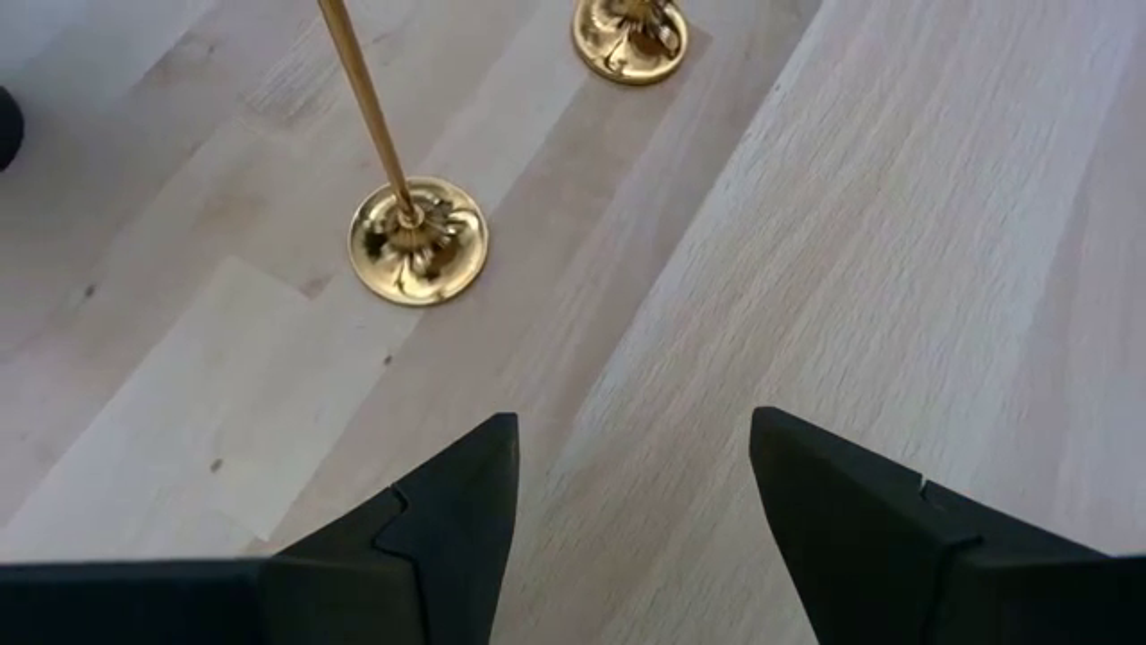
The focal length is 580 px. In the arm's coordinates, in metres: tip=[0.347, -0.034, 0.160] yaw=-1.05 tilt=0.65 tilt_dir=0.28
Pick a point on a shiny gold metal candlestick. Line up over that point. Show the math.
Shiny gold metal candlestick: at (631, 33)
Going straight down, the gripper lands at: (537, 468)
Gap right in the picture ≈ 0.047 m
Gap up in the picture ≈ 0.237 m
Picture right, in the arm's axes = (cos(yaw), sin(yaw)) = (cos(-1.05), sin(-1.05)) = (0.498, -0.867)
Picture up, in the arm's axes = (-sin(yaw), cos(yaw)) = (0.867, 0.498)
Move = gap right · picture right + gap up · picture up = 0.047 · (0.498, -0.867) + 0.237 · (0.867, 0.498) = (0.229, 0.077) m
Target = tip + move = (0.347, -0.034) + (0.229, 0.077) = (0.576, 0.043) m
Distance to move = √(0.229² + 0.077²) = 0.242 m
Lined up to begin with (within 0.02 m)? 0.242 ≥ 0.02, so no
